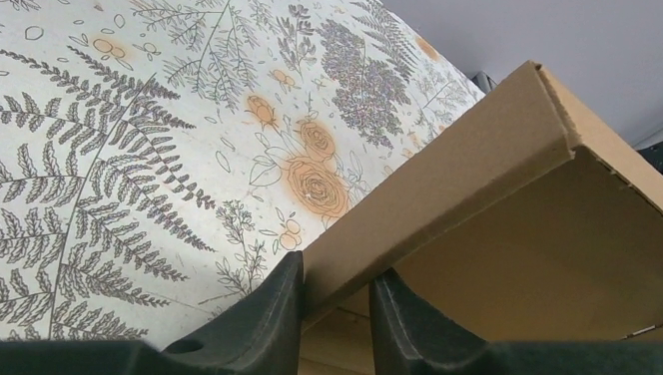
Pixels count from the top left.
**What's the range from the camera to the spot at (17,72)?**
Maybe 17.0 cm.

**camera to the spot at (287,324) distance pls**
Close to 9.3 cm.

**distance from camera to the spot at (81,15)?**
Depth: 20.8 cm.

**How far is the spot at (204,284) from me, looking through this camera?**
The depth is 16.5 cm.

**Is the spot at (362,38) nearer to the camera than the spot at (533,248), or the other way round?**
The spot at (533,248) is the nearer one.

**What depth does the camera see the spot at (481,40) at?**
62.3 cm or so.

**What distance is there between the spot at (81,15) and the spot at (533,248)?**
Close to 22.3 cm.

